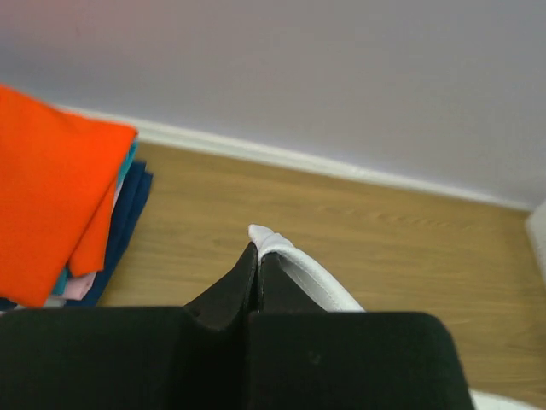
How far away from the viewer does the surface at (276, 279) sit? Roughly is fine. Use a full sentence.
In camera coordinates, the surface at (276, 279) has a depth of 101 mm.
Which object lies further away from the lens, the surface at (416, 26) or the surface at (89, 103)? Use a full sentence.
In terms of distance to the camera, between the surface at (416, 26) and the surface at (89, 103) the larger belongs to the surface at (89, 103).
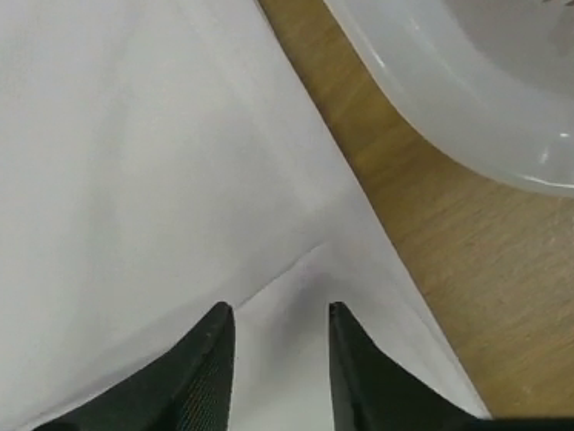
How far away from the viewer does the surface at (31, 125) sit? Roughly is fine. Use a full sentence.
In camera coordinates, the surface at (31, 125) has a depth of 199 mm.
